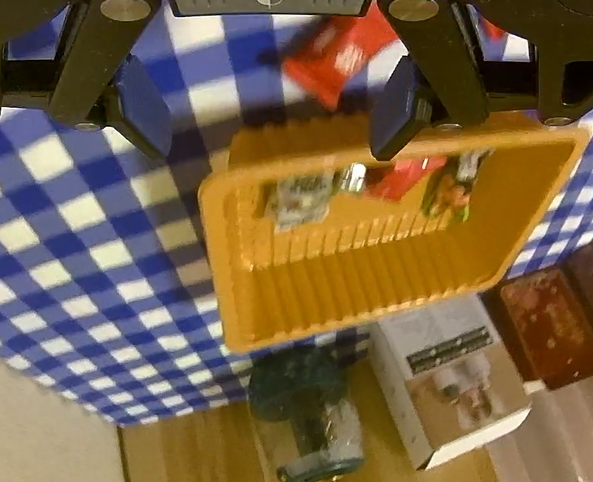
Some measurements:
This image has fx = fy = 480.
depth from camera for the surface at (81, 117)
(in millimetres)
Close to 92 mm.
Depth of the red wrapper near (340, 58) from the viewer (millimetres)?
About 252 mm.
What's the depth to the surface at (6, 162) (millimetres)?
It's roughly 265 mm from the lens.
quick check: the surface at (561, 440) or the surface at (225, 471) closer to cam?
It looks like the surface at (225, 471) is nearer.
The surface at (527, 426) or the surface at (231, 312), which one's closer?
The closer one is the surface at (231, 312).
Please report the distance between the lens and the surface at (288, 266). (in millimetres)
Approximately 443 mm.
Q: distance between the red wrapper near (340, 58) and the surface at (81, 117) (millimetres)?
It comes to 188 mm.
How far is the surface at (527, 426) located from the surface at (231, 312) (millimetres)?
They're about 1434 mm apart.
